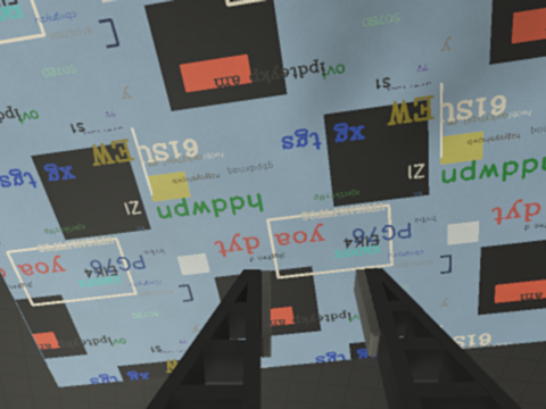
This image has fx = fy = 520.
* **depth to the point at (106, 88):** 13.0 centimetres
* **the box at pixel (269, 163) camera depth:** 14.0 centimetres
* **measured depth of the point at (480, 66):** 12.6 centimetres
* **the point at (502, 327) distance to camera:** 16.6 centimetres
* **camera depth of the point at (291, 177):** 14.2 centimetres
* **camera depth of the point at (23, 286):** 16.2 centimetres
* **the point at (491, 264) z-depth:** 15.4 centimetres
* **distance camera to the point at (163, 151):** 13.9 centimetres
